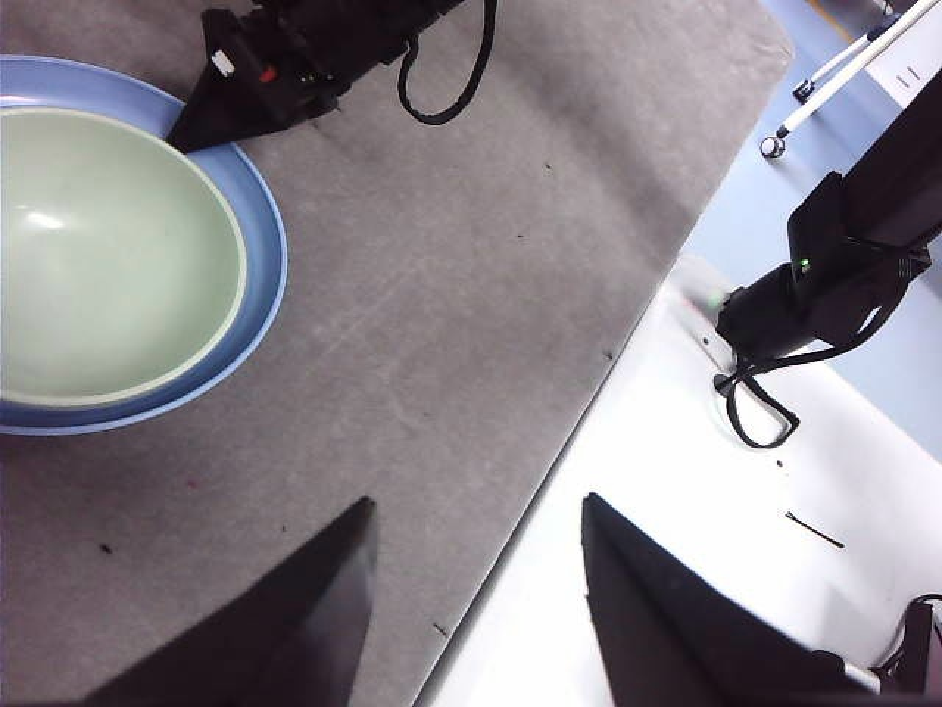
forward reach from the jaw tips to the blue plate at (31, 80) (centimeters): 25
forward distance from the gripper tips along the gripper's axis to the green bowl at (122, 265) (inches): 9
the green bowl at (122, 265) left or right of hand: left
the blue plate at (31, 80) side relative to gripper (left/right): left
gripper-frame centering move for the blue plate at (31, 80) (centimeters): left by 22, up by 8
